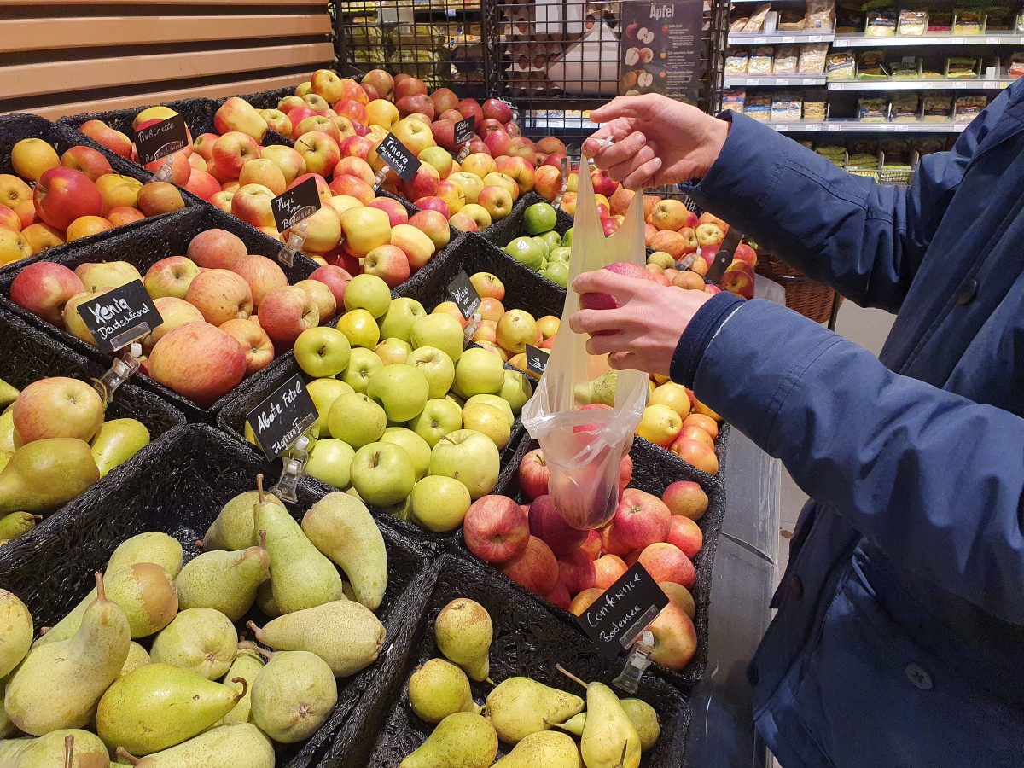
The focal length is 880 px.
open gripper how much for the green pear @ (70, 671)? 61 millimeters
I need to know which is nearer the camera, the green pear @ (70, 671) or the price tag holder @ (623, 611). the green pear
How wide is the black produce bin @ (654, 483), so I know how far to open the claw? 300 millimeters
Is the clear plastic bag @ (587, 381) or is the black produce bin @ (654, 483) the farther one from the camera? the black produce bin
